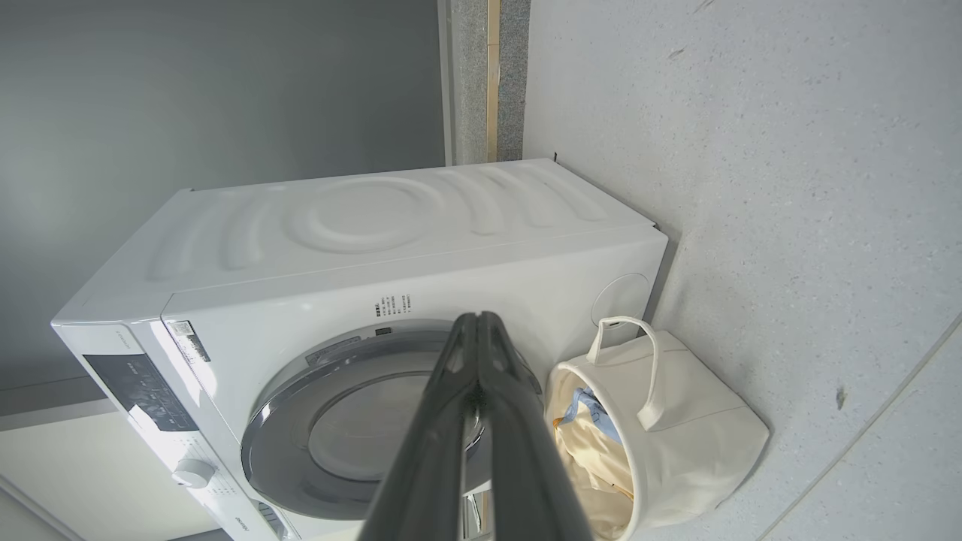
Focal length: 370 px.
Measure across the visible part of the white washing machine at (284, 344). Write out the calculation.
Actual size ≈ 85.3 cm
Opposite edges: (149, 445), (535, 160)
Apparent size = √((535 − 149)² + (445 − 160)²) = 480 px
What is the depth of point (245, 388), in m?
0.510
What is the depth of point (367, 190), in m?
0.667
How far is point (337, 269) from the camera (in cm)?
48.4
